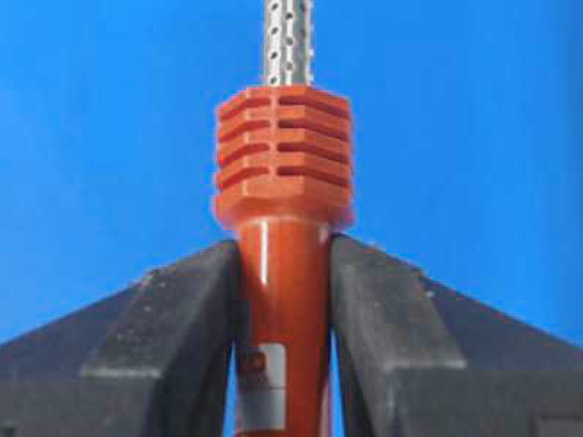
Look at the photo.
Q1. Which one's nearer, the spot at [496, 67] or the handle near [282, 340]?
A1. The handle near [282, 340], I think.

Q2. I'm trying to figure out if the spot at [379, 284] or the spot at [465, 188] is closer to the camera. Which?
A2. the spot at [379, 284]

Q3. Camera distance of the spot at [451, 120]?
A3. About 10.1 inches.

Q4. how far apart the handle near [282, 340] and the spot at [523, 69]
A4. 5.5 inches

Q5. Give the depth of the spot at [523, 69] relative to the camera.
A5. Somewhere near 10.1 inches.

Q6. The spot at [379, 284] to the spot at [451, 120], how far?
A6. About 5.9 inches, straight-line.

Q7. I'd like the distance from the camera to the spot at [465, 191].
A7. The camera is 9.8 inches from the spot at [465, 191].

Q8. Work out how far the spot at [496, 67] is from the spot at [465, 188].
A8. The distance is about 1.4 inches.

